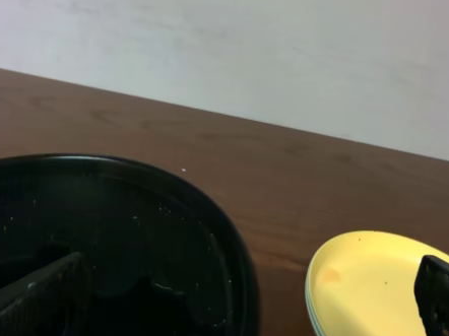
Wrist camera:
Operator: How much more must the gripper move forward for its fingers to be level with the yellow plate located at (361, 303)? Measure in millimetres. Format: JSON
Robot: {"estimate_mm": 143}
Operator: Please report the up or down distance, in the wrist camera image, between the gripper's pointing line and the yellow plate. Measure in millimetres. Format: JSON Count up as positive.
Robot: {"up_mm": -163}
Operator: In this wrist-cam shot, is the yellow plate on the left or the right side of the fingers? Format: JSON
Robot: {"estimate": "right"}
